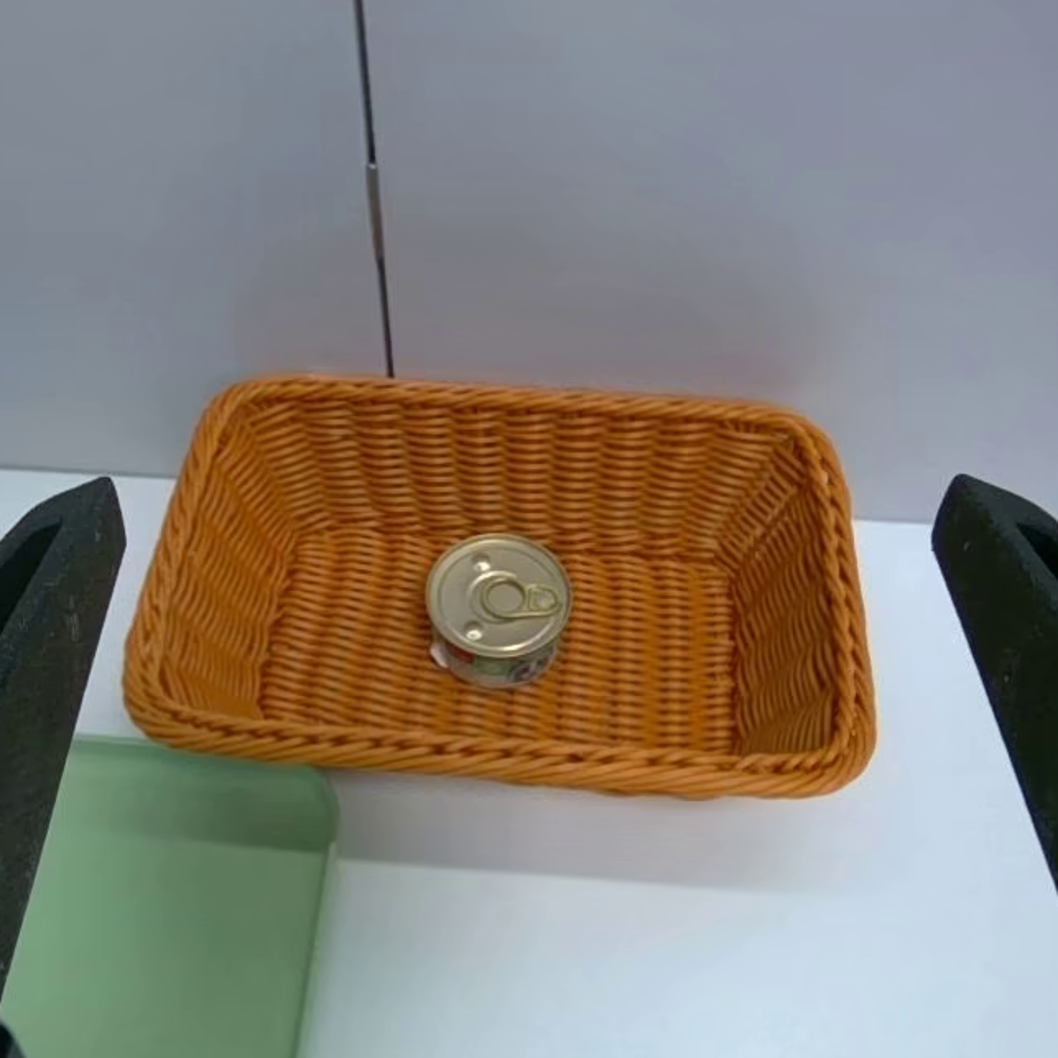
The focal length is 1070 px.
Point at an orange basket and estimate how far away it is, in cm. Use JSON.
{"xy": [698, 701], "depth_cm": 49.5}
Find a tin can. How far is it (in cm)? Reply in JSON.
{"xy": [494, 586], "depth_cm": 49.4}
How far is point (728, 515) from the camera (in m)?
0.523
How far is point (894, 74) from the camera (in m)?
0.374
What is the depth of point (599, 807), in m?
0.478
